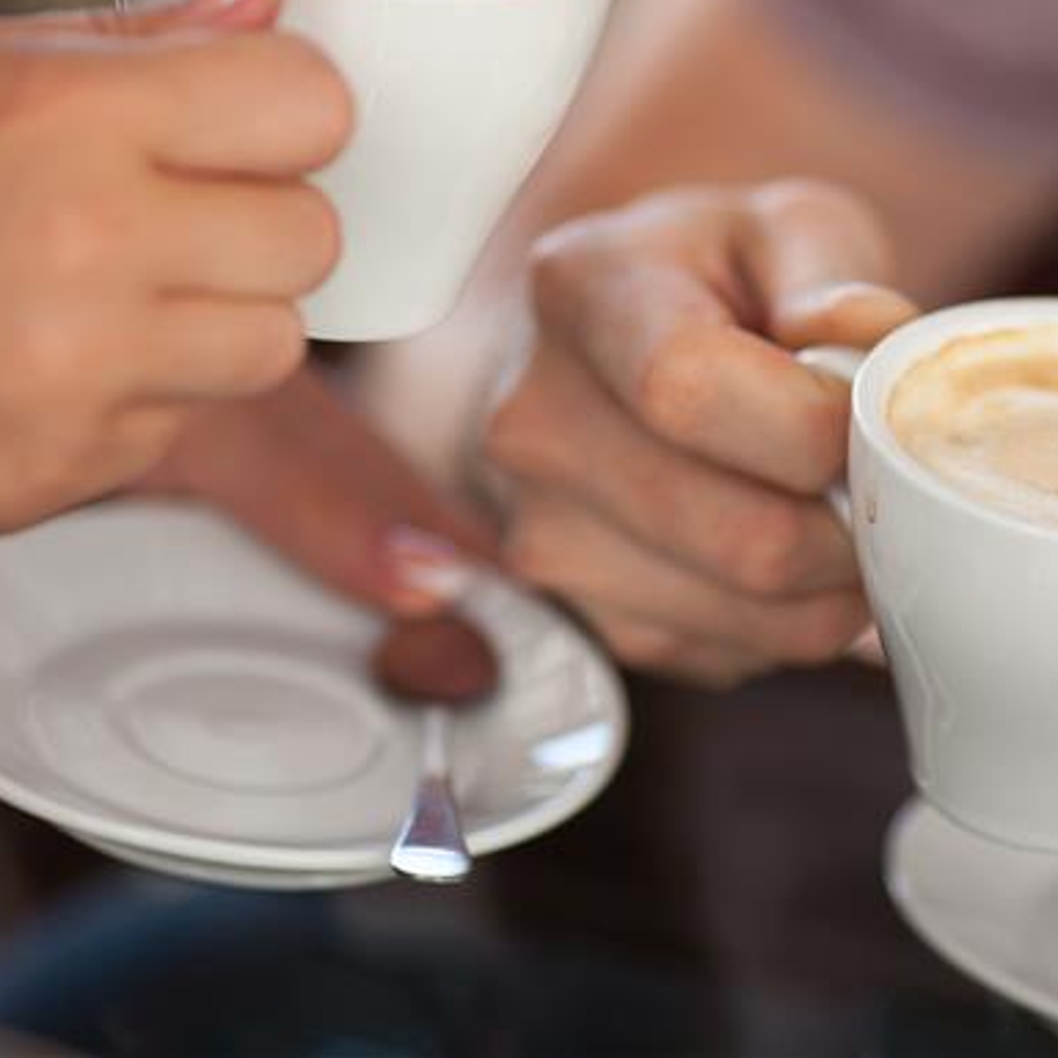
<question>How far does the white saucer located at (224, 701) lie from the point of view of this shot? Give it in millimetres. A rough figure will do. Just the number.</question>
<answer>787</answer>
